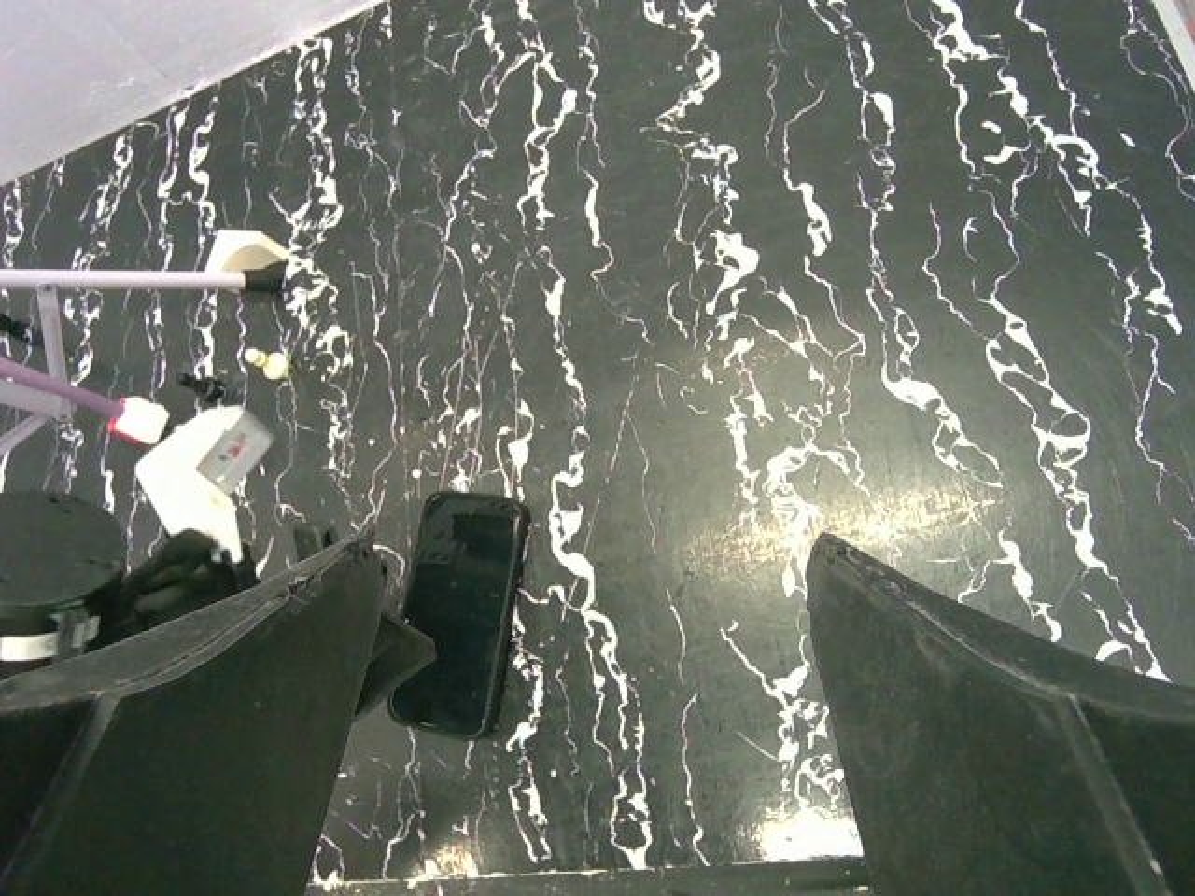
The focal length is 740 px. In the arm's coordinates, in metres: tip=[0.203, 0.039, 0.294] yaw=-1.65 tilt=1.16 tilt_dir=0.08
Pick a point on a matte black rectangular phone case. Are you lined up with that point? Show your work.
Matte black rectangular phone case: at (520, 514)
Where the gripper would land if lowered vertically: (779, 619)
Error right in the picture ≈ -0.158 m
Error up in the picture ≈ 0.069 m
Picture right, in the arm's axes = (cos(yaw), sin(yaw)) = (cos(-1.65), sin(-1.65)) = (-0.079, -0.997)
Picture up, in the arm's axes = (-sin(yaw), cos(yaw)) = (0.997, -0.079)
Move = error right · picture right + error up · picture up = -0.158 · (-0.079, -0.997) + 0.069 · (0.997, -0.079) = (0.081, 0.152) m
New position = tip + move = (0.203, 0.039) + (0.081, 0.152) = (0.284, 0.191) m
Length of the move = √(0.081² + 0.152²) = 0.172 m
Lined up (within 0.02 m)? 0.172 ≥ 0.02, so no
